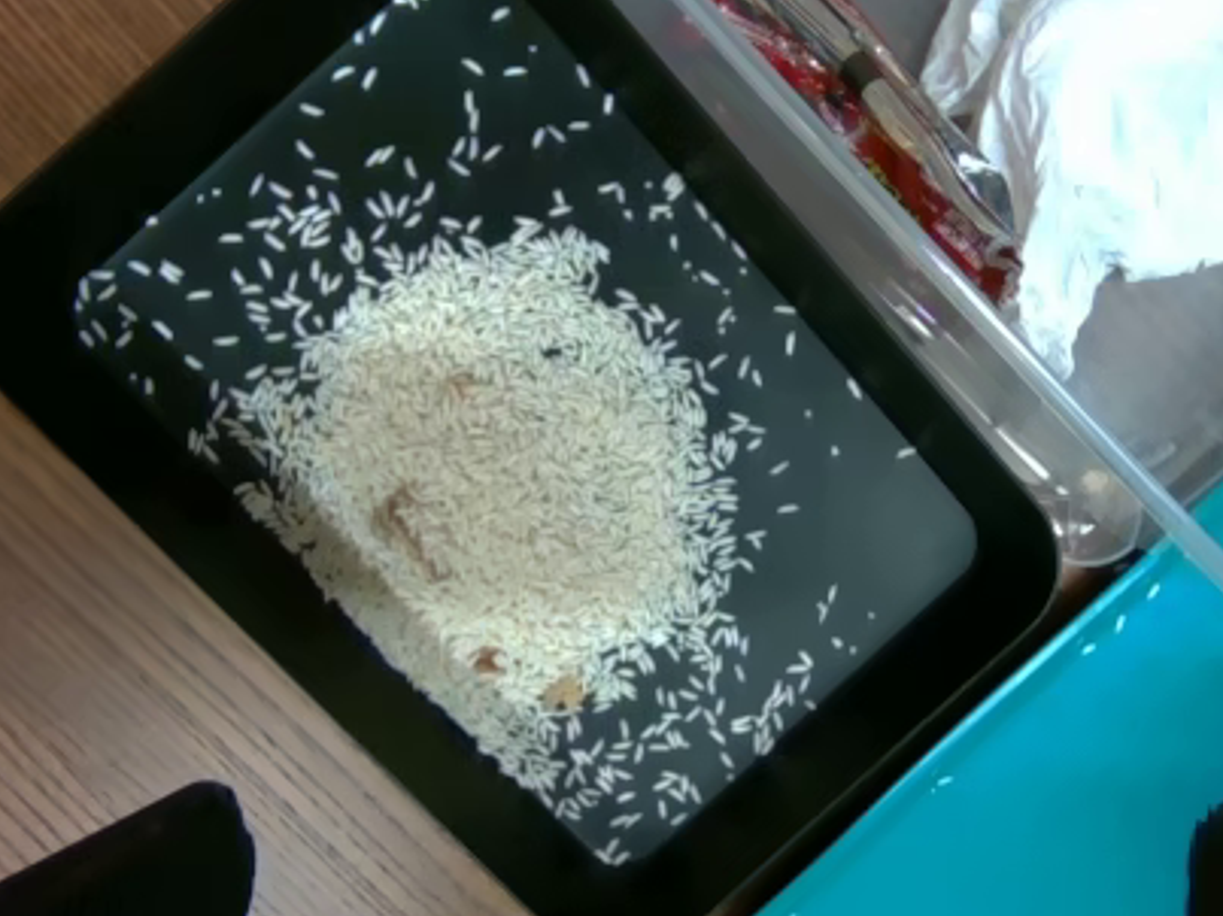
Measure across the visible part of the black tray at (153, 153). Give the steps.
Actual size ~ 28.2 cm
Edge pixels: (177, 52), (845, 797)
Size in the image = sqrt((845 - 177)**2 + (797 - 52)**2) = 1001 px
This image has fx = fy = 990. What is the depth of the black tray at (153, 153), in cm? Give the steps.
Distance from the camera = focal length * actual size / size in the image = 990 * 28.2 / 1001 = 27.9 cm
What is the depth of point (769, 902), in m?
0.331
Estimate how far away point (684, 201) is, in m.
0.301
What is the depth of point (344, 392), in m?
0.300
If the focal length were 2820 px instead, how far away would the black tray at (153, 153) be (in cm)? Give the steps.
Distance from the camera = focal length * actual size / size in the image = 2820 * 28.2 / 1001 = 79.4 cm
